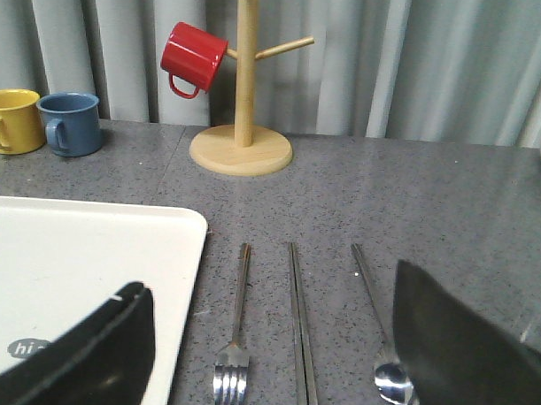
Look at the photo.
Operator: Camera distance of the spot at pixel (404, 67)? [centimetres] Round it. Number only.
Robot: 68
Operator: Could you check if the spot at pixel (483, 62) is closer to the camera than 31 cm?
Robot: no
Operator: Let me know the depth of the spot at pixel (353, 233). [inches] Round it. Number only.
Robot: 19
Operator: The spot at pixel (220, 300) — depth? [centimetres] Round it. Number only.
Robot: 39
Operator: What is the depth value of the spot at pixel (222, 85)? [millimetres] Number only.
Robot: 693
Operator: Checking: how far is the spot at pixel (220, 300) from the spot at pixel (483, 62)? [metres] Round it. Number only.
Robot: 0.56
